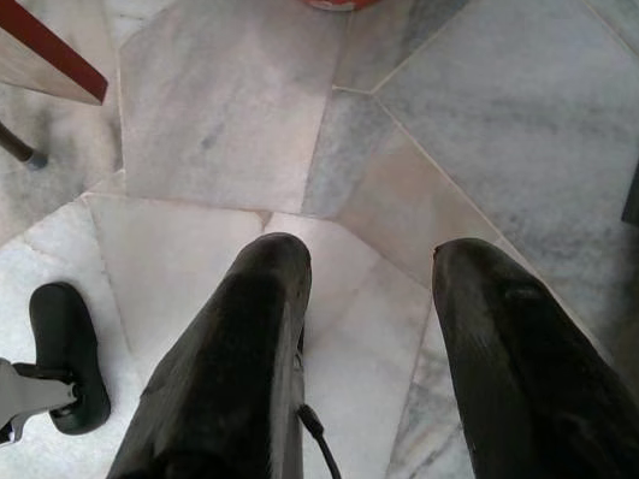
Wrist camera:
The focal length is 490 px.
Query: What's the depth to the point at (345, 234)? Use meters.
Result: around 0.638 m
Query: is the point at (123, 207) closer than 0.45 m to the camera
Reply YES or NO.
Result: NO
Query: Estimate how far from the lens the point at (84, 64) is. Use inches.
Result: around 13.5 in
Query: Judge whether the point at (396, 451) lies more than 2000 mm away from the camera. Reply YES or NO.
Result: NO
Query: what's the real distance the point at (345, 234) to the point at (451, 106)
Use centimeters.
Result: around 22.0 cm
